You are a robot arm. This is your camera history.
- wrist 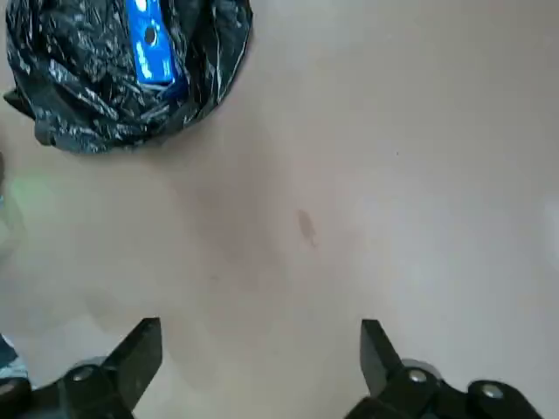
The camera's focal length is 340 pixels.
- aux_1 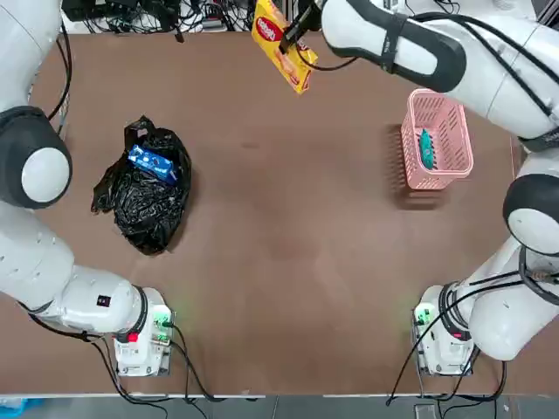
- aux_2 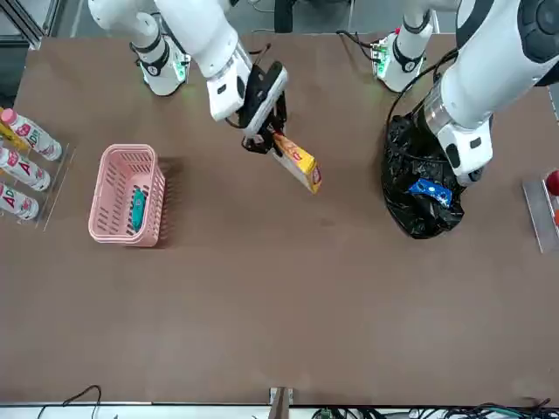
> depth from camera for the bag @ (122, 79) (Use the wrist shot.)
0.533m
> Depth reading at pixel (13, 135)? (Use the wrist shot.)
0.590m
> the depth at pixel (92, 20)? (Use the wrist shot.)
0.515m
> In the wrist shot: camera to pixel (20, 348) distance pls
0.743m
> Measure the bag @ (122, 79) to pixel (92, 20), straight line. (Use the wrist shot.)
0.093m
